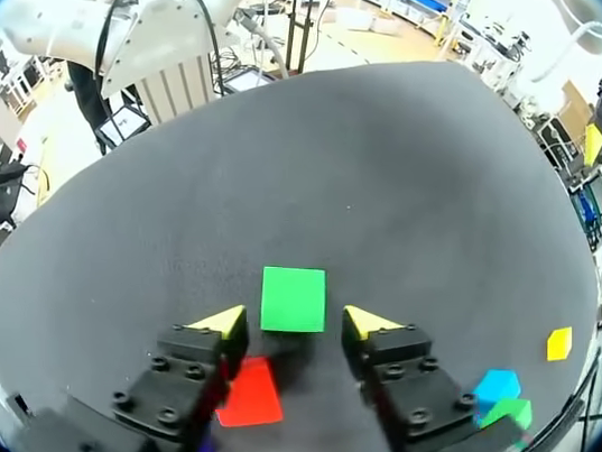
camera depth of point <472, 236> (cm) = 16.8
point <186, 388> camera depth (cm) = 4.7
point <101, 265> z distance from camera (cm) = 12.3
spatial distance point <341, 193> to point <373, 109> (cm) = 11.3
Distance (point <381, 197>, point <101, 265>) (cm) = 21.3
